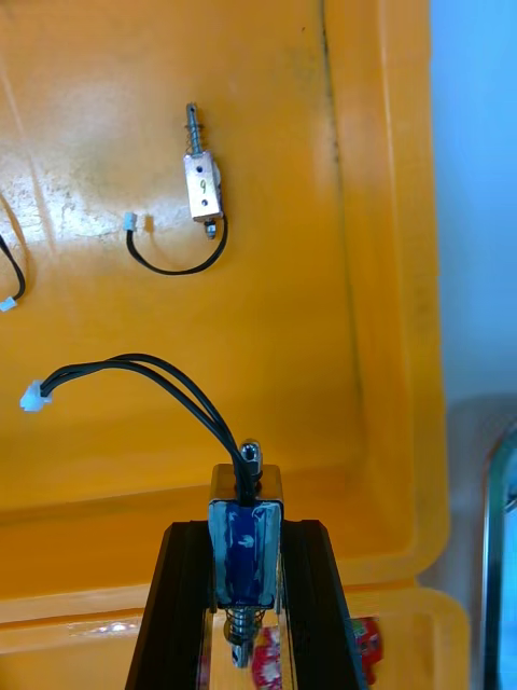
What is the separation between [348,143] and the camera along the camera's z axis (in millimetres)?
195

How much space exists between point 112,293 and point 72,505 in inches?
5.45

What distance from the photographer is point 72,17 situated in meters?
0.194

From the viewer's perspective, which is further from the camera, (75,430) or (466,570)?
(466,570)

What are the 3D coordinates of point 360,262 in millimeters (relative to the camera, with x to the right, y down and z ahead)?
(55, -36, 209)

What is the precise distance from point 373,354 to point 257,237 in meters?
0.084

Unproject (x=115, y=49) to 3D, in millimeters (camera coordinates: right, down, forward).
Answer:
(-62, -135, 197)

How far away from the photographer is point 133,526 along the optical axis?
0.789 feet

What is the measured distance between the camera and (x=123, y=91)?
20.2 centimetres

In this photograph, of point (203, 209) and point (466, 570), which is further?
point (466, 570)

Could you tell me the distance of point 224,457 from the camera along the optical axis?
255 millimetres

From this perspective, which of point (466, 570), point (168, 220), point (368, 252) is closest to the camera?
point (368, 252)

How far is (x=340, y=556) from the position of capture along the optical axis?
19.6cm

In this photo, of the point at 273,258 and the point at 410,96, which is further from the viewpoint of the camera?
the point at 273,258

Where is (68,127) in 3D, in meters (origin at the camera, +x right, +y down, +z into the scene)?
(-0.089, -0.102, 0.207)

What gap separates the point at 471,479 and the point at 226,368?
0.165m

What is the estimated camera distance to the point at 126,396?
245 millimetres

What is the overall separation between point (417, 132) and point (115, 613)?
24.9cm

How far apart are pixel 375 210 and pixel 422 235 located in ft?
0.080

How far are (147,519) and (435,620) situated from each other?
0.520 feet

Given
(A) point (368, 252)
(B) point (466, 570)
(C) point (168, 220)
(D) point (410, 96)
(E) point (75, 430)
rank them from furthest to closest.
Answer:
(B) point (466, 570), (E) point (75, 430), (C) point (168, 220), (A) point (368, 252), (D) point (410, 96)

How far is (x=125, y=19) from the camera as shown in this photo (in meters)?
0.194

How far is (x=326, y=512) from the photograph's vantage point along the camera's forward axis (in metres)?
0.224
